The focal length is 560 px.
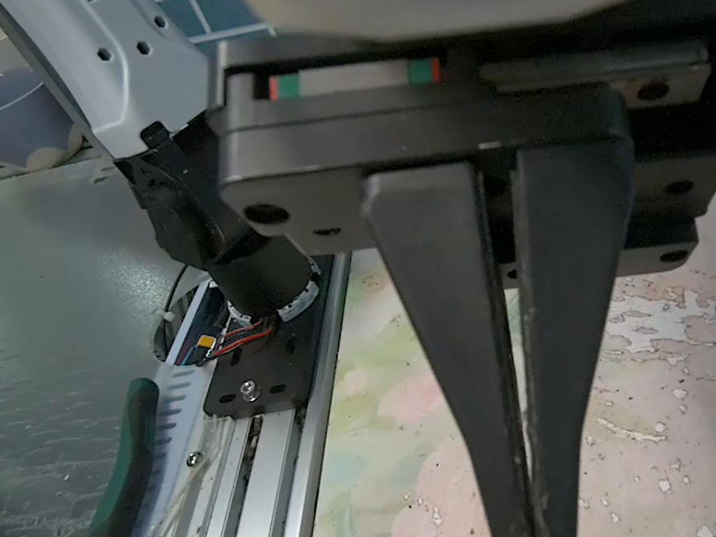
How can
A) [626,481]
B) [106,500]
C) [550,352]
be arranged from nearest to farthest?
[550,352] < [626,481] < [106,500]

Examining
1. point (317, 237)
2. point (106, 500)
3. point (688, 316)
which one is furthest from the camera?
point (106, 500)

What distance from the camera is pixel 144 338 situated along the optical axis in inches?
20.07

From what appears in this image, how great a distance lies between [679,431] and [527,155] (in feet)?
0.87

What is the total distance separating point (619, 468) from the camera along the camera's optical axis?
277 millimetres

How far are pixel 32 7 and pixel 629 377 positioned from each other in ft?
1.16

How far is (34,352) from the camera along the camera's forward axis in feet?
1.80

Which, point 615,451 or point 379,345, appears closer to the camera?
point 615,451

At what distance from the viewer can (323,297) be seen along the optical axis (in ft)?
1.51

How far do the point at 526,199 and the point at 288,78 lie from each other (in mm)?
43

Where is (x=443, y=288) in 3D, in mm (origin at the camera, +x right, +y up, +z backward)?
(13, -3, -85)

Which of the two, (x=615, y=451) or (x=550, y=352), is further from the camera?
(x=615, y=451)

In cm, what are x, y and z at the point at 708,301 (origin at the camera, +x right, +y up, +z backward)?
(23.0, -1.8, -32.7)

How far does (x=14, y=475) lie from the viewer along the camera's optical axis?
0.45m

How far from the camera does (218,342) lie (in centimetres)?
46.7

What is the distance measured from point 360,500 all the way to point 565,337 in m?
0.28

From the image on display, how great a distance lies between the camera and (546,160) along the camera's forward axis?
8.3 cm

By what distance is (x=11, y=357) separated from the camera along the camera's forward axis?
553 mm

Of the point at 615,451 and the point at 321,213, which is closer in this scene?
the point at 321,213

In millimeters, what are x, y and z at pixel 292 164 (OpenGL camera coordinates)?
(-8, 14, -94)

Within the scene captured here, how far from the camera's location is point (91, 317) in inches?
21.92

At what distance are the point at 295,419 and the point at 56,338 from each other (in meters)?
0.25

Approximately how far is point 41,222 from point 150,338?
270 millimetres
